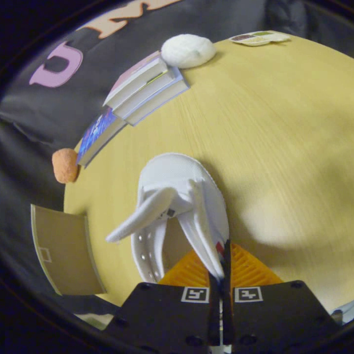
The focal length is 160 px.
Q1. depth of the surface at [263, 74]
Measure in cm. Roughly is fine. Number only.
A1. 21

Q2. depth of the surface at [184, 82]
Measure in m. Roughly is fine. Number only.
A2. 0.29

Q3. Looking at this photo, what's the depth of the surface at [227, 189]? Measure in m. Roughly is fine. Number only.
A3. 0.18

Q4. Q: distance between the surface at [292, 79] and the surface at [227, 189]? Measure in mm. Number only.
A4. 241

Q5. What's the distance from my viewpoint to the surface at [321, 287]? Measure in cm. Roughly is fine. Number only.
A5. 7

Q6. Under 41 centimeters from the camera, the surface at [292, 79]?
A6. yes

